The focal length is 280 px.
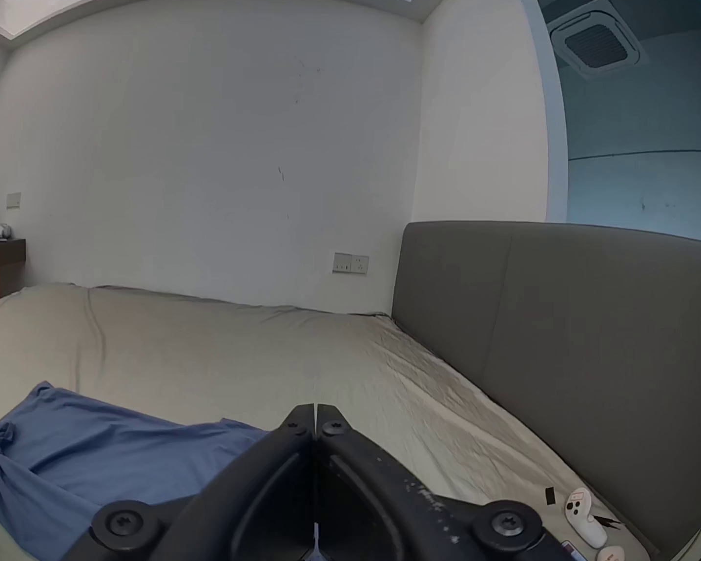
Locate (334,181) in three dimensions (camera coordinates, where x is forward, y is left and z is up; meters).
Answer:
(1.288, 0.071, 0.478)

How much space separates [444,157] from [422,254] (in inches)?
17.89

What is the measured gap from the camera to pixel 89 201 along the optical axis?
96.8 centimetres

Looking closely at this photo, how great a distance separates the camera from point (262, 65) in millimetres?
1089

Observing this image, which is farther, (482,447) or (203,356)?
(203,356)

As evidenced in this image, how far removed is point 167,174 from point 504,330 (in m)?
1.50

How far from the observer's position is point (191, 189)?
1.12m

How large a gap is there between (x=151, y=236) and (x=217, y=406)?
1.04m

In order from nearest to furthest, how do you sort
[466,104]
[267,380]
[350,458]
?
1. [350,458]
2. [267,380]
3. [466,104]

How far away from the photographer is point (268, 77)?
1111 millimetres

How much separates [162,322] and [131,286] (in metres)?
0.51

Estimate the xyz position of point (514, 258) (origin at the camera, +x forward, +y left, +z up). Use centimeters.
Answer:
(66.0, -43.9, 6.0)

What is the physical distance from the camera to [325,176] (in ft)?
4.18

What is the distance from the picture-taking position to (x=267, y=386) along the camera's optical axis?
62.7cm

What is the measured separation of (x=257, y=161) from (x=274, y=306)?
711 millimetres

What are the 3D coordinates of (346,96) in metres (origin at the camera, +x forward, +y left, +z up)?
(1.224, -0.003, 0.943)

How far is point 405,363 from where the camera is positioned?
890mm

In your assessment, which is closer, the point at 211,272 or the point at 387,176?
the point at 211,272

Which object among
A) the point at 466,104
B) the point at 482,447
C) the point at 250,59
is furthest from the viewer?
the point at 250,59

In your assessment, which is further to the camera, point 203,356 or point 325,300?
point 325,300

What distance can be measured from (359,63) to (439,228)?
1013 millimetres

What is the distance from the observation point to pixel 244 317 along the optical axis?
1088 mm

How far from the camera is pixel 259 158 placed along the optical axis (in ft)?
3.88
